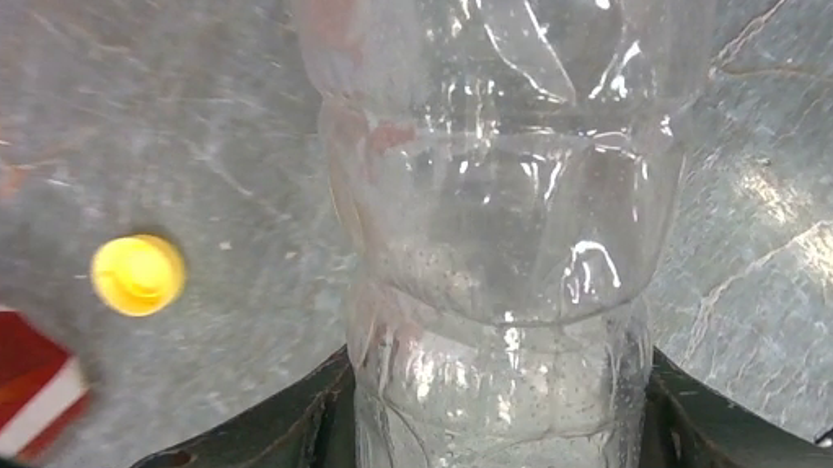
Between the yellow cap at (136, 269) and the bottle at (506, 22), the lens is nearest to the bottle.
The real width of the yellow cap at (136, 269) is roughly 3.4 centimeters.
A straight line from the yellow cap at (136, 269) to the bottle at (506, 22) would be 19.8 centimeters long.
